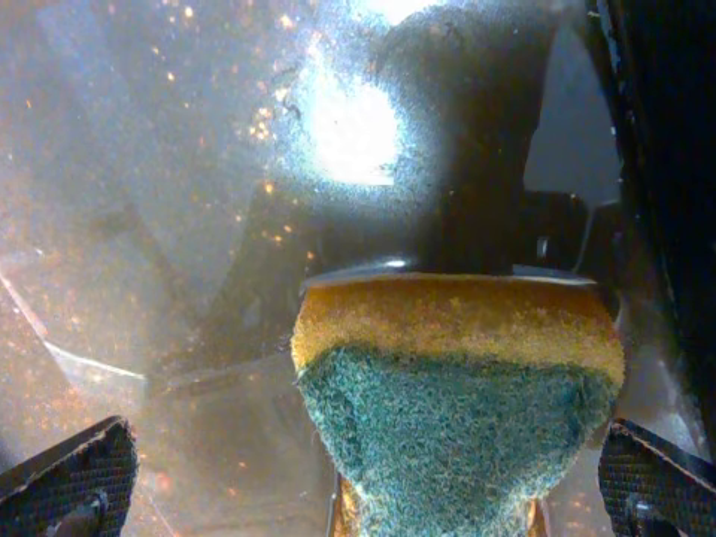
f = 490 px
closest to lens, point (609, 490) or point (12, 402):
point (609, 490)
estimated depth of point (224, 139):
0.091 m
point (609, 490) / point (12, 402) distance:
0.140 m
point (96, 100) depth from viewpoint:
0.092 m
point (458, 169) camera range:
0.086 m
